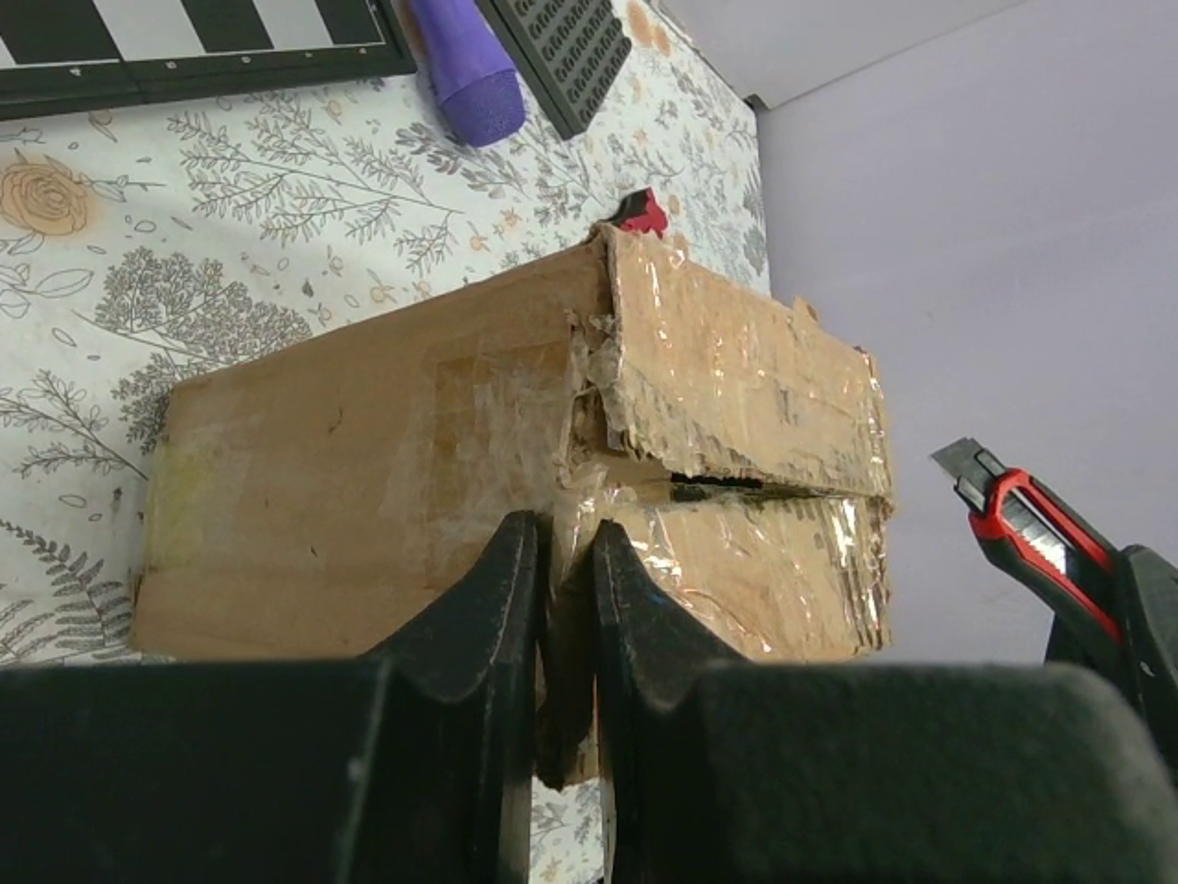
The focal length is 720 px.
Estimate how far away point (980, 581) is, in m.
0.708
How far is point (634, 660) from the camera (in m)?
0.078
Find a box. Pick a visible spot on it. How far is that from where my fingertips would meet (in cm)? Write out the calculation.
Where the fingertips would meet: at (568, 536), depth ≈ 14.9 cm
Box: at (341, 470), depth ≈ 18.2 cm
Forward = object depth - fingertip depth = 18.2 - 14.9 = 3.3 cm
Right of the fingertips ≈ -5.7 cm
Down from the fingertips ≈ -1.2 cm
Distance = √(forward² + right² + down²) = √(3.3² + (-5.7)² + (-1.2)²) = 6.7 cm
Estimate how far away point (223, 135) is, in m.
0.317
